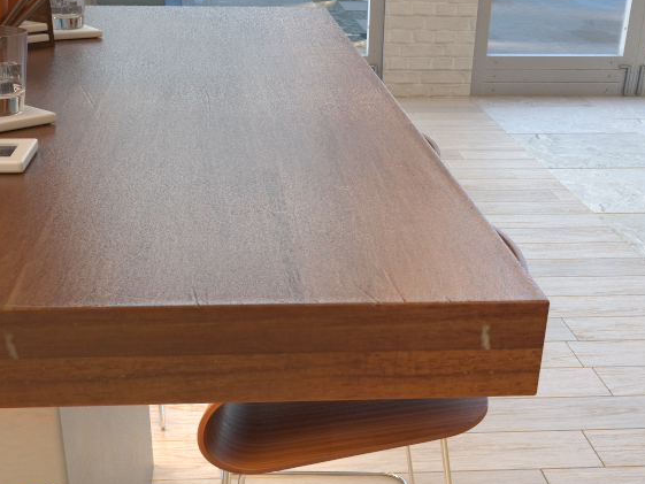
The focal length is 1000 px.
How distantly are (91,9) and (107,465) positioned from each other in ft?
3.58

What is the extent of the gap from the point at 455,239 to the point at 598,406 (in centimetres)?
187

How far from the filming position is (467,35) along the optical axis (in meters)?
6.27

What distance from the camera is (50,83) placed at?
141 centimetres

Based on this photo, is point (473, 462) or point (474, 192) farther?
point (474, 192)

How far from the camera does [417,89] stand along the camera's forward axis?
20.8ft

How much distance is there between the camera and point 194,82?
1.44 m

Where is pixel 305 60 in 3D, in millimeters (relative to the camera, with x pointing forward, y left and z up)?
(1624, 27, 268)

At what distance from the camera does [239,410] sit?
48.5 inches

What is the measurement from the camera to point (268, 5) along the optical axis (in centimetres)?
622

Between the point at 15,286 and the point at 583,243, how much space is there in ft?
10.8

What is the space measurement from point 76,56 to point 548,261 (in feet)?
7.58

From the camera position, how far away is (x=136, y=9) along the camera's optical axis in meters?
2.18

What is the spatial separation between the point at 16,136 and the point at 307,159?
322mm

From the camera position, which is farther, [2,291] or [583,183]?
[583,183]

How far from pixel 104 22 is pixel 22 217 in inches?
47.9

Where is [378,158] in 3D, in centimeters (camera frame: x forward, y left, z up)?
(106, -6, 8)

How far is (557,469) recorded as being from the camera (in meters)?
2.23

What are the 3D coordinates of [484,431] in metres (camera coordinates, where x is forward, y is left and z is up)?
(2.40, -0.39, -0.45)

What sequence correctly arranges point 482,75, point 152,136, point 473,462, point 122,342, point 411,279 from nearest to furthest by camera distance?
point 122,342 < point 411,279 < point 152,136 < point 473,462 < point 482,75

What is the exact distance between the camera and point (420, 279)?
2.38 ft

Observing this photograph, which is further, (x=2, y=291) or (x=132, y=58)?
(x=132, y=58)

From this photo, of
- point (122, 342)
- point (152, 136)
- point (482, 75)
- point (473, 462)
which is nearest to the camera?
point (122, 342)
